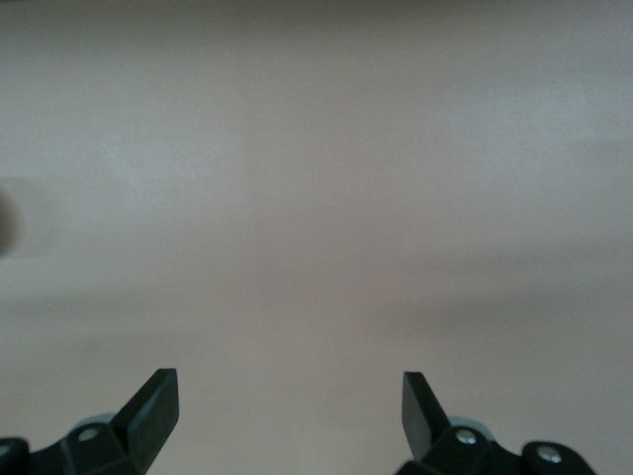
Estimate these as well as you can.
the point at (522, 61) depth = 0.524 meters
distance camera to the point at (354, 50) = 0.526 meters
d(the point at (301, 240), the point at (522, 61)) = 0.396 meters
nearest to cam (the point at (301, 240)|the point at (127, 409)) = the point at (127, 409)
